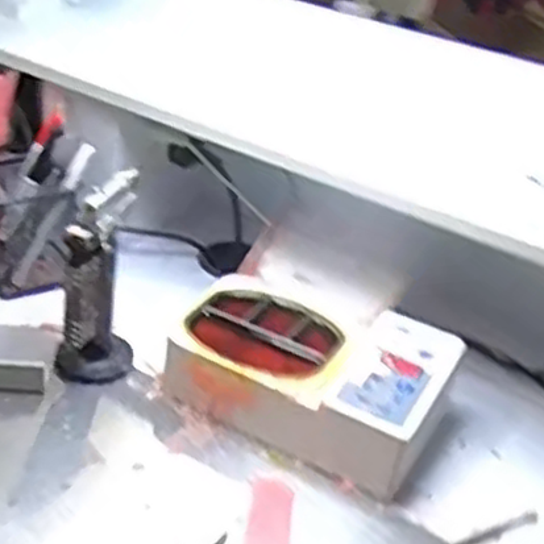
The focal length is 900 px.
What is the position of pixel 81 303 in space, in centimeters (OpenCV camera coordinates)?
(-14.0, 2.3, 64.7)

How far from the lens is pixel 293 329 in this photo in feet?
2.217

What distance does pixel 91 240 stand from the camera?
0.604 metres

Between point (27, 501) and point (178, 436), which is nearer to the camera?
point (27, 501)

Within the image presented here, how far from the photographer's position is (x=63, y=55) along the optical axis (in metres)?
0.892

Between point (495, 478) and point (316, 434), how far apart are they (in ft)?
0.429

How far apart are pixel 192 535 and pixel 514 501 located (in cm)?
22.0

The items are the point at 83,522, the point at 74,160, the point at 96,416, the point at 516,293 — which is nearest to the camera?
the point at 83,522

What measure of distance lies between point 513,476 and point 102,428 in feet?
0.940

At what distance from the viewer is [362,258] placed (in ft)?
2.614

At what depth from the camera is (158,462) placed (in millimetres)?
608

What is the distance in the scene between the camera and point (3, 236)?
0.744 metres

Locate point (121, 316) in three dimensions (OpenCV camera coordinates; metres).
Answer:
(-0.143, 0.043, 0.848)

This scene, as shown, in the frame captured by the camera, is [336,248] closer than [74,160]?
No

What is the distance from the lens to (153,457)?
2.000 feet

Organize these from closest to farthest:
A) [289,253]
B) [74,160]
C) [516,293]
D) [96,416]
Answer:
[96,416] < [74,160] < [289,253] < [516,293]

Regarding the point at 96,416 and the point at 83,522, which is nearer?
the point at 83,522

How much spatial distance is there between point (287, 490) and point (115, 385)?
158mm

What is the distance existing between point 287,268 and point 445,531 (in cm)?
26.9

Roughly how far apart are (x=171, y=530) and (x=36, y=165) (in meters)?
0.332

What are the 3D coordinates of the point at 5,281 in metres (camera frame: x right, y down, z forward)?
(-0.225, 0.008, 0.744)

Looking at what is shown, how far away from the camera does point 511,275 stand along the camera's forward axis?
0.886m

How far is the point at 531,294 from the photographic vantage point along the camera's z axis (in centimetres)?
87.8
